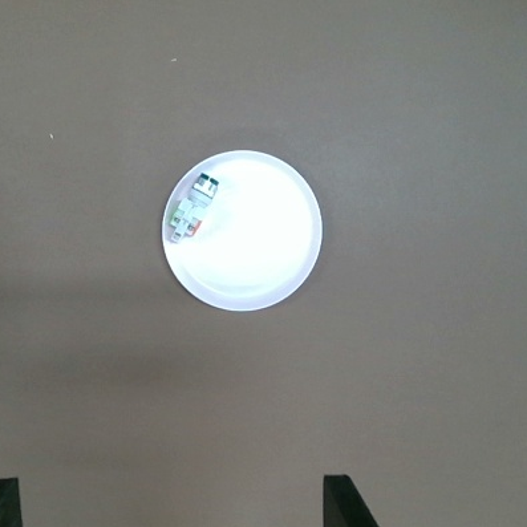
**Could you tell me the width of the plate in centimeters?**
18.6 cm

